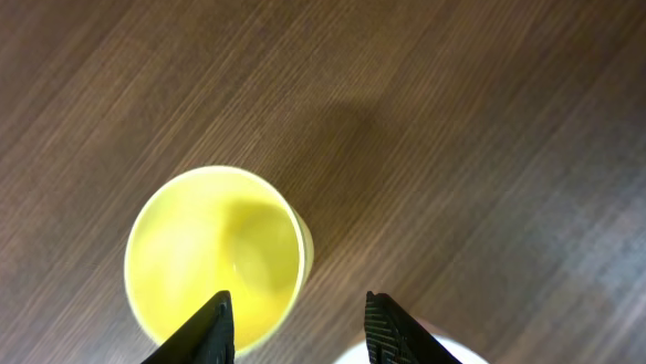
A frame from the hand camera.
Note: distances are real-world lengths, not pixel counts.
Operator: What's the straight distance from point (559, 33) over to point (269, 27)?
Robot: About 0.183 meters.
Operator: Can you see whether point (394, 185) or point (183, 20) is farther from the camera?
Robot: Point (183, 20).
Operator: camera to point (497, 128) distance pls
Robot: About 0.215 meters.
